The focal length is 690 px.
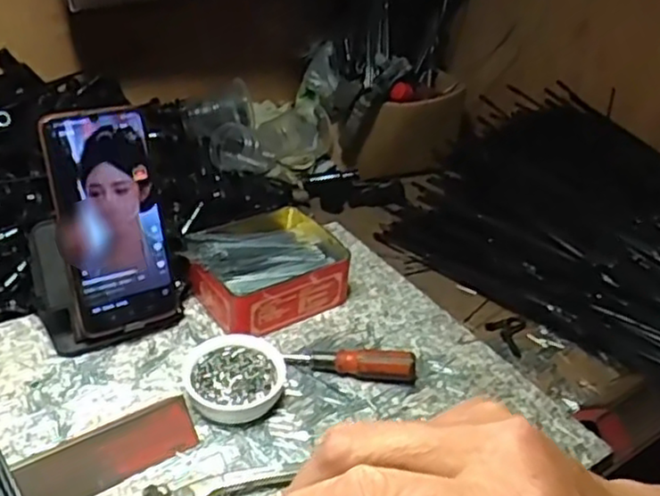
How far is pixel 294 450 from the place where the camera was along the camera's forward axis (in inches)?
18.84

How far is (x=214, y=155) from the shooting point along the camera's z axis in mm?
754

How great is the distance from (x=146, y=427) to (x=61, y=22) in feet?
1.52

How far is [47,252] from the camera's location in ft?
1.69

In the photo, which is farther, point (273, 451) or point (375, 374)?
point (375, 374)

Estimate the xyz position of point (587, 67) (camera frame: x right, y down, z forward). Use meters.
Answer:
(0.295, -0.207, 0.789)

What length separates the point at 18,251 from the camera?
0.56 metres

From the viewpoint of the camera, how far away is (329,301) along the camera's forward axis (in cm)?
60.5

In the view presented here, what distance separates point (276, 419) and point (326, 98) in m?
0.43

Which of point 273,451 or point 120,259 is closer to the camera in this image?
point 273,451

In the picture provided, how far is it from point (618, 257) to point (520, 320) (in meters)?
0.11

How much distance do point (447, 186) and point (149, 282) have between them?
0.37 metres

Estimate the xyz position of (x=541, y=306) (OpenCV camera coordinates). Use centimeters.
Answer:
(19.7, 5.4, 64.0)

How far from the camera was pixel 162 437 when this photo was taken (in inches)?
18.41

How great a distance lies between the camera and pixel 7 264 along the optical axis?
1.841ft

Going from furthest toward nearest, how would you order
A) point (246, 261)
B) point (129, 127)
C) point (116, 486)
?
1. point (246, 261)
2. point (129, 127)
3. point (116, 486)

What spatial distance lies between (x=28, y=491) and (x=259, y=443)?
0.15m

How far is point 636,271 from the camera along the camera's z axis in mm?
613

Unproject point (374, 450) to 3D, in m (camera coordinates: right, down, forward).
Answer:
(0.012, 0.055, 0.185)

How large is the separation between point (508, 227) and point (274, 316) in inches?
10.85

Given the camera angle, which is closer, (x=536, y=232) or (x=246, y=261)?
(x=246, y=261)

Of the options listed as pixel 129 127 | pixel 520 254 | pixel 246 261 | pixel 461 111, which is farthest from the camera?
pixel 461 111

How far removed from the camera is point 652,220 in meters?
0.63
